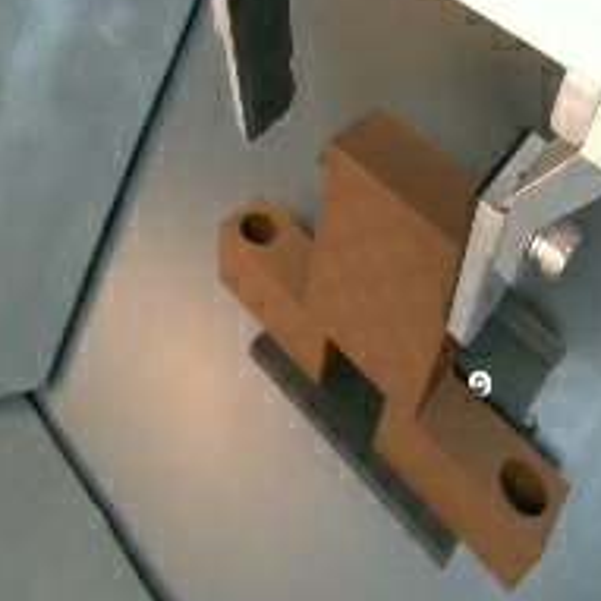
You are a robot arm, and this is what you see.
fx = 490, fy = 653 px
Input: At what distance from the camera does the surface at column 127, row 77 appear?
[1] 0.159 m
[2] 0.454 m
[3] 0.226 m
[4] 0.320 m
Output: 4
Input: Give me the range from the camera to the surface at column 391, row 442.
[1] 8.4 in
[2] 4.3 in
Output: 1
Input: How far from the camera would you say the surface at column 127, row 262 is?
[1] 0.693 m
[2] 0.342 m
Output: 2
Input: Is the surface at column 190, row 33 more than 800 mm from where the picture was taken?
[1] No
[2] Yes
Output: 1
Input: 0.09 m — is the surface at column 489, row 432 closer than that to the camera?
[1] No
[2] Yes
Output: 1
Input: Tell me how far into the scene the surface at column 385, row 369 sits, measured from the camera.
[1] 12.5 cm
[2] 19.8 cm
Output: 2
